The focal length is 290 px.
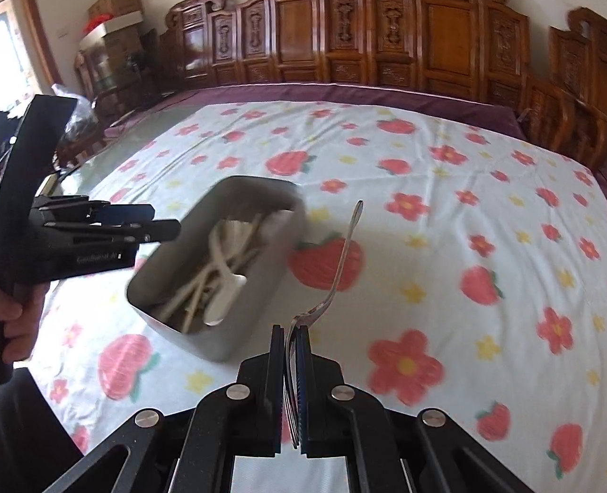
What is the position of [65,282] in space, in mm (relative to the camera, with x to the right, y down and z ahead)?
(-378, 51, 347)

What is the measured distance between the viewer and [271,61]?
4.179 feet

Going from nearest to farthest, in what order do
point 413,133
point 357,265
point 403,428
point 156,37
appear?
1. point 403,428
2. point 357,265
3. point 413,133
4. point 156,37

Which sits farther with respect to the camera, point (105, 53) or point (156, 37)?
point (156, 37)

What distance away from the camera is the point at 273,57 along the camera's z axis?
125.6 cm

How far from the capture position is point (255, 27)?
1197 millimetres

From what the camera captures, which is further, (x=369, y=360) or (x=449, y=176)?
(x=449, y=176)

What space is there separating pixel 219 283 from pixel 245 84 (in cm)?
141.8

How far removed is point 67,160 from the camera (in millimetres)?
1211

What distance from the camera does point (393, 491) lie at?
0.041 metres

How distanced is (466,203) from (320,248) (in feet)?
0.716

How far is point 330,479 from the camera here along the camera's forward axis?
166 millimetres

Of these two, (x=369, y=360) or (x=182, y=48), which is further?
(x=182, y=48)

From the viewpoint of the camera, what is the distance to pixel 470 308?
0.252 meters

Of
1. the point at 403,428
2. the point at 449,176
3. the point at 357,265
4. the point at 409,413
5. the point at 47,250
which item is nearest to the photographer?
the point at 403,428

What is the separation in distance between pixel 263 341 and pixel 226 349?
3.8cm

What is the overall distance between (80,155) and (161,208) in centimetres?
155.0

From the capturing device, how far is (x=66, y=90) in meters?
1.291

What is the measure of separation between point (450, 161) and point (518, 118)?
2.653 feet

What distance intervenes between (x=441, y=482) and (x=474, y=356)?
8.74 inches

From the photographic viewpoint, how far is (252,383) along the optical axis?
3.24 inches

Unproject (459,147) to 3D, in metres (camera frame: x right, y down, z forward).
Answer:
(0.290, -0.187, 0.467)

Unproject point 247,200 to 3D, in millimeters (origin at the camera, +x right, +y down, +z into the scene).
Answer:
(-74, -62, 383)
